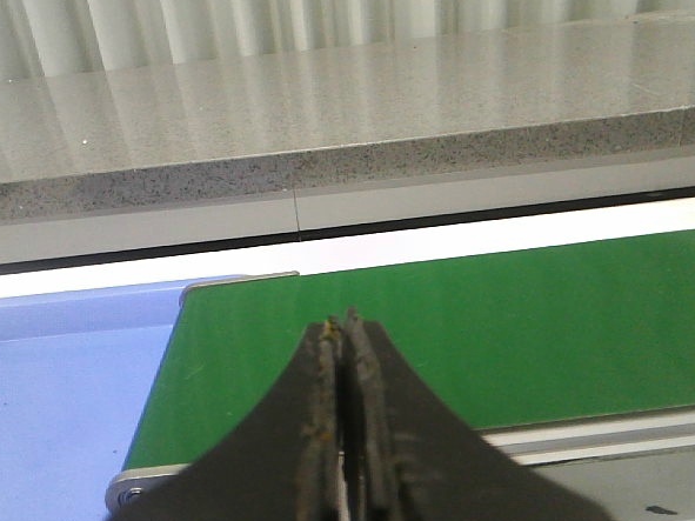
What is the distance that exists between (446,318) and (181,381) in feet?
0.486

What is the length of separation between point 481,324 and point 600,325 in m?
0.061

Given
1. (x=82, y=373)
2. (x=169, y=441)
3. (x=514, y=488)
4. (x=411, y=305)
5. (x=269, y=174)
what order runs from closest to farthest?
(x=514, y=488), (x=169, y=441), (x=411, y=305), (x=82, y=373), (x=269, y=174)

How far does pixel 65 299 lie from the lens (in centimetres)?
46.3

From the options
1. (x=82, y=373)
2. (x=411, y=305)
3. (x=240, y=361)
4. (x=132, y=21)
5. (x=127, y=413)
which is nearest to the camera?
(x=240, y=361)

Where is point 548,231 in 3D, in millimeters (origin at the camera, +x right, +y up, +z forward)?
(189, 28, 547)

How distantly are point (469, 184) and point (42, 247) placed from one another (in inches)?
16.93

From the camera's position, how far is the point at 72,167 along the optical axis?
21.73 inches

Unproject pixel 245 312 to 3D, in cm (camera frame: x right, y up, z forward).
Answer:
(-6.3, -3.2, 35.5)

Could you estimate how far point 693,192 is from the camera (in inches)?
23.35

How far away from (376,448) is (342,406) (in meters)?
0.029

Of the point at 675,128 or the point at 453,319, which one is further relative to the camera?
the point at 675,128

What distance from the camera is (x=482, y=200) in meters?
0.583

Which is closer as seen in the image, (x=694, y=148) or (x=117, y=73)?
(x=694, y=148)

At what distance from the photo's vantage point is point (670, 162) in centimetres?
57.5

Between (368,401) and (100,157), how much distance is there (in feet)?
1.840

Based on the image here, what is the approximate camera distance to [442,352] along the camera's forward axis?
0.304 m

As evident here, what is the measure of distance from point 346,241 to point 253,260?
93mm

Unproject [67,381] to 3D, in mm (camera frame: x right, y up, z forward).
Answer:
(-199, -86, 417)

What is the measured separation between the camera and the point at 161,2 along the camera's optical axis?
3.175 feet

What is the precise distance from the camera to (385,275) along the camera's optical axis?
1.233 ft

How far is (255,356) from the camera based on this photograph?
12.53 inches

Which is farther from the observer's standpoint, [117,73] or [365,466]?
[117,73]
